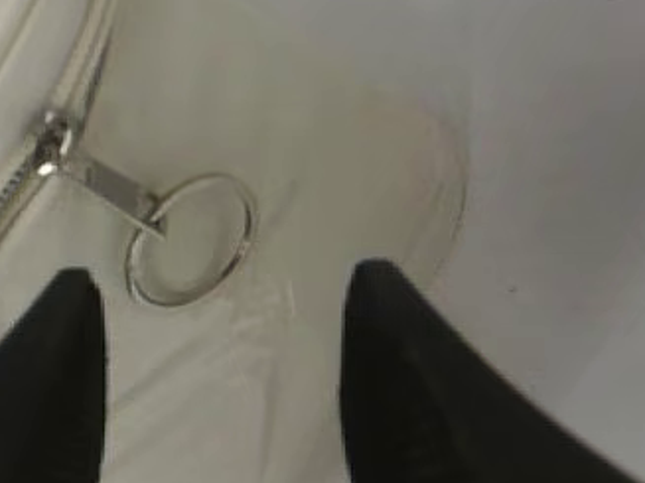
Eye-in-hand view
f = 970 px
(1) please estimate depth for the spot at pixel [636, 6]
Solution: 18.0 centimeters
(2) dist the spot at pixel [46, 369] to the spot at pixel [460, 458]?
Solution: 3.9 centimeters
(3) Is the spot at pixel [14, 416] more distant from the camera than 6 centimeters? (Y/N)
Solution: Y
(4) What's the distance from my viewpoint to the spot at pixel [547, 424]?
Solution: 8.7 centimeters
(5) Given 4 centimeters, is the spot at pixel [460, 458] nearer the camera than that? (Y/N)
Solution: N
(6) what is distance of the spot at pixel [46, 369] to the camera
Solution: 9.2 centimeters
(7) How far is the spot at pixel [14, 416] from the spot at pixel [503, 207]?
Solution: 12.1 centimeters
